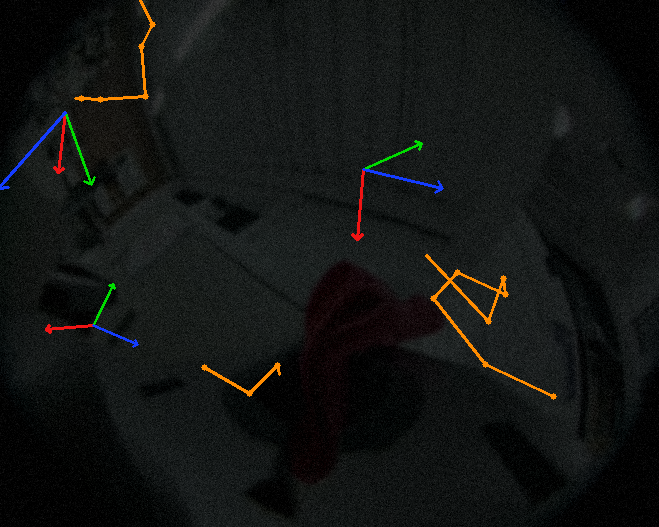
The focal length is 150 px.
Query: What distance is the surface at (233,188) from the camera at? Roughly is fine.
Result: About 1677 mm.
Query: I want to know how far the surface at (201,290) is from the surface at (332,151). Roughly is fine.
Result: 1255 mm or so.
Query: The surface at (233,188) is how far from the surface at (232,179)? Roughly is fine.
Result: Roughly 119 mm.
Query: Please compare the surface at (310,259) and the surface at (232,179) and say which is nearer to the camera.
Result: The surface at (310,259) is the nearer one.
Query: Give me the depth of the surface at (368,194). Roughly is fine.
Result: It's 973 mm away.
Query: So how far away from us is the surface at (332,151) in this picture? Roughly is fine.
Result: That's 1044 mm.
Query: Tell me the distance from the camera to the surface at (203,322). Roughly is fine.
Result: It's roughly 124 mm from the lens.
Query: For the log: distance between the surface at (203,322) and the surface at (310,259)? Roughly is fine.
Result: My estimate is 681 mm.
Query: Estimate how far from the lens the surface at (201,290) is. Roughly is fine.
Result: 148 mm.
